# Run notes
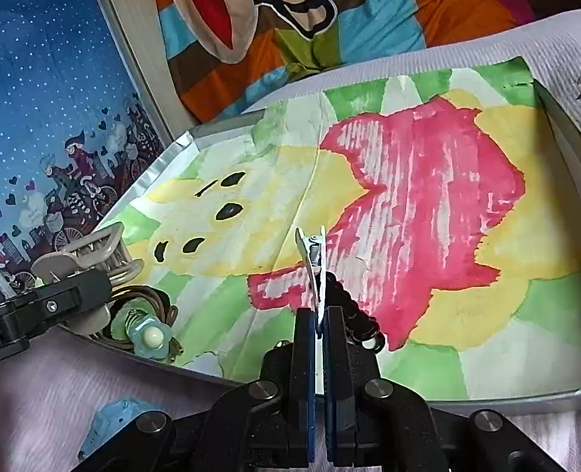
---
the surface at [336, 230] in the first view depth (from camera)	21.5 cm
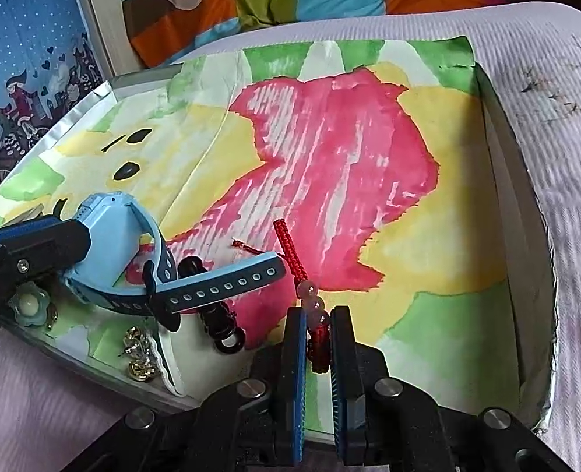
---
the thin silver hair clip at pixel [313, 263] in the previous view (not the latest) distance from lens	14.0 cm
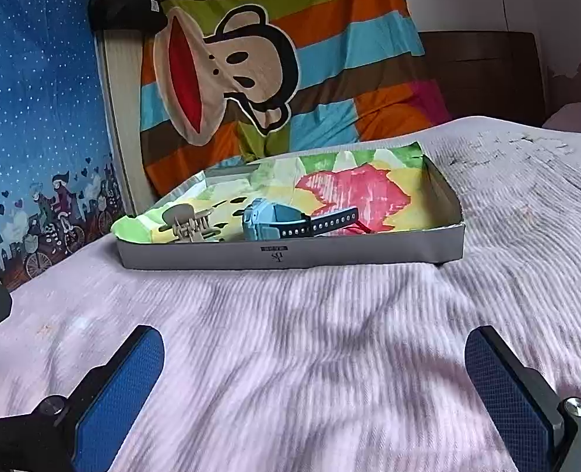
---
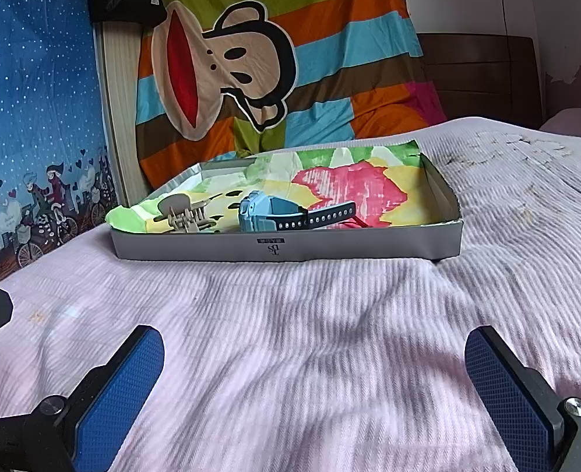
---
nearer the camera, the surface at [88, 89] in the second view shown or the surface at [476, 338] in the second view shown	The surface at [476, 338] in the second view shown
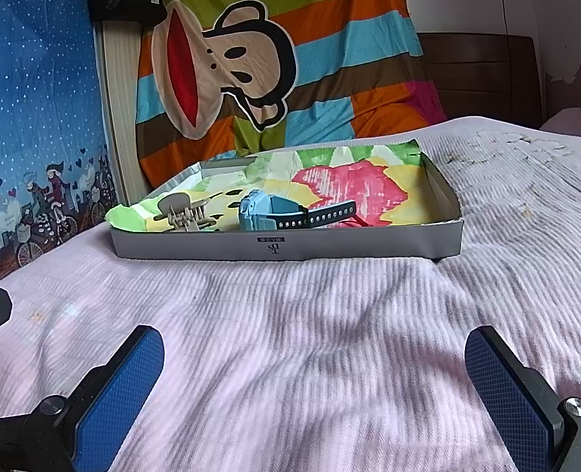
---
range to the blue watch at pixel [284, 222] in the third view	34.5 cm
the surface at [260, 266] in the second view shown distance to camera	12.9 cm
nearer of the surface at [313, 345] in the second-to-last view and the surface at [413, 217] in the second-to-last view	The surface at [313, 345] in the second-to-last view
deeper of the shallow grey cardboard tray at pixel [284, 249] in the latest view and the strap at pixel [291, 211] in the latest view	The strap
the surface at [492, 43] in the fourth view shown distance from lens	135.5 cm
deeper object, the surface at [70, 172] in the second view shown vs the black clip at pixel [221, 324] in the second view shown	The surface at [70, 172] in the second view shown
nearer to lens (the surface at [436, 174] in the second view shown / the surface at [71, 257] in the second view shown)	The surface at [71, 257] in the second view shown
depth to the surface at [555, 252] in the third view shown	21.1 cm
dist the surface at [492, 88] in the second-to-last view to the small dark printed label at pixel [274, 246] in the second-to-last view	165.5 cm
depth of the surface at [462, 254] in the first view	16.7 cm
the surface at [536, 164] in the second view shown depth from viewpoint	15.8 cm
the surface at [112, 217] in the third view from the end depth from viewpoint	123.2 cm
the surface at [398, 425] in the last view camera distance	15.2 cm
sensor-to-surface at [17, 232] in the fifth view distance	77.6 cm
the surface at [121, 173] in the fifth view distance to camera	137.8 cm
